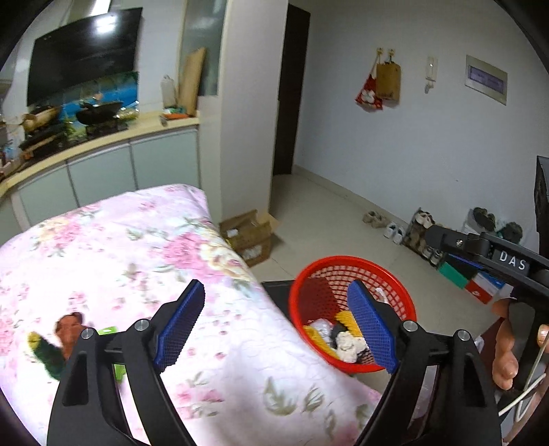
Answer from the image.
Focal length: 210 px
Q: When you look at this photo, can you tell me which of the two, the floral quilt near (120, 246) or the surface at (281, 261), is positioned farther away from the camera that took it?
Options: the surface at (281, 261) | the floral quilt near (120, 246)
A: the surface at (281, 261)
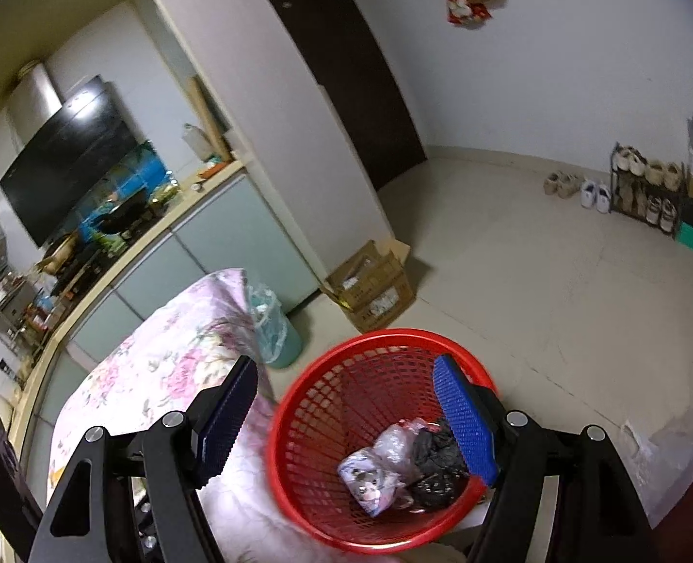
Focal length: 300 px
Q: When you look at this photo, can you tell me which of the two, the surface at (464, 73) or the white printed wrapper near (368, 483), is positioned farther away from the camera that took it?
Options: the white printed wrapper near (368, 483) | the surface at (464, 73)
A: the surface at (464, 73)
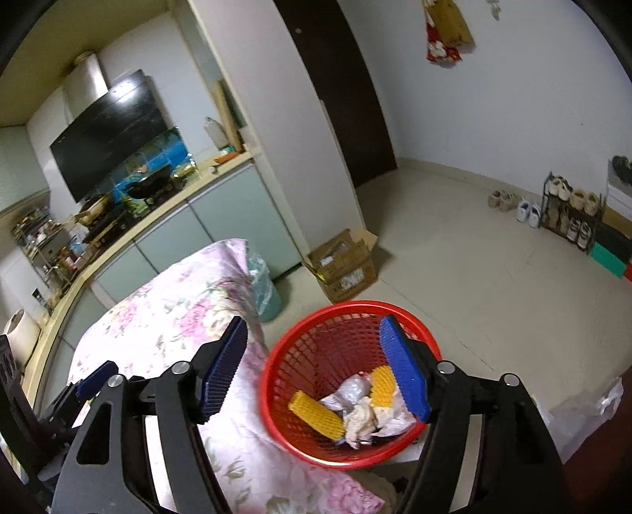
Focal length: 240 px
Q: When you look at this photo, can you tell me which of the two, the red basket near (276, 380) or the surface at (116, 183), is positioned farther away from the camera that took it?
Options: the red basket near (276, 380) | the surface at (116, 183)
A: the surface at (116, 183)
